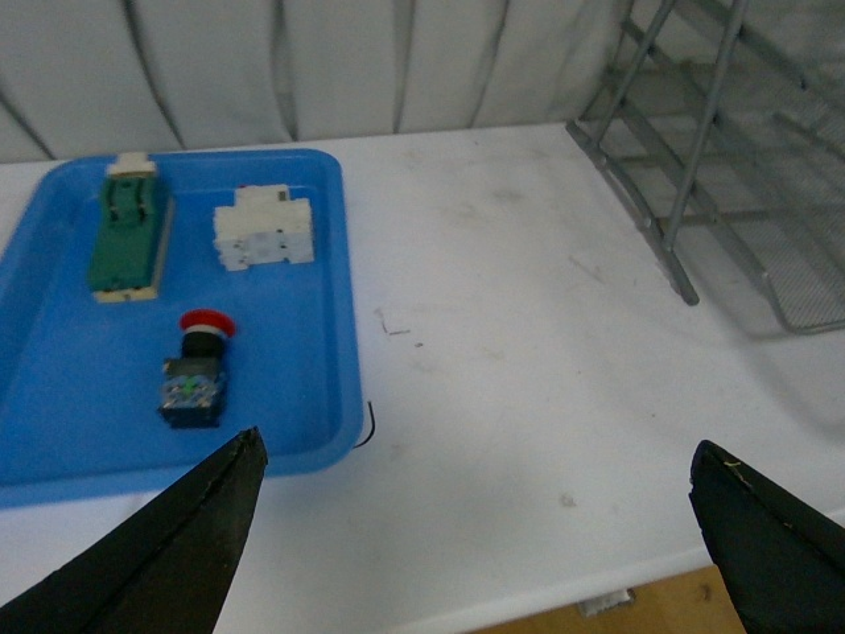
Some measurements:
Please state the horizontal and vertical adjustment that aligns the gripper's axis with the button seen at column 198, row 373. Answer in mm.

153 mm left; 128 mm down

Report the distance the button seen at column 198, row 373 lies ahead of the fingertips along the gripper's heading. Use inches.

7.9 in

